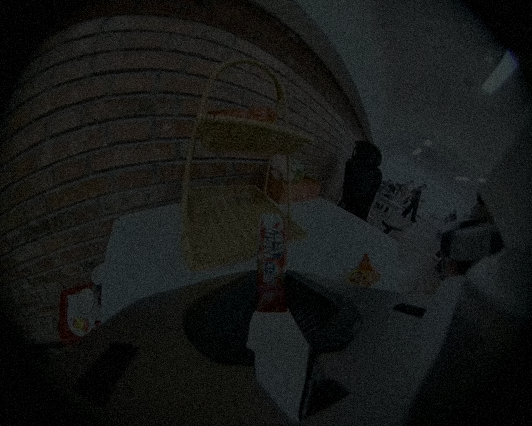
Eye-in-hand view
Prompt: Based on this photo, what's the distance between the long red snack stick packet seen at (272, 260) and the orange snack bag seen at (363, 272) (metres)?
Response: Close to 0.203 m.

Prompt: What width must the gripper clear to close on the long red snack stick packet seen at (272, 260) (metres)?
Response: I'd put it at 0.025 m.

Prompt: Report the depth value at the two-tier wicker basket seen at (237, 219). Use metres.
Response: Looks like 0.304 m.

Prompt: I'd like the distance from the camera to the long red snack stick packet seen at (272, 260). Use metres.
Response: Roughly 0.105 m from the viewpoint.

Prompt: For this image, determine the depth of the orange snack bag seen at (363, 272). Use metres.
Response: Somewhere near 0.185 m.

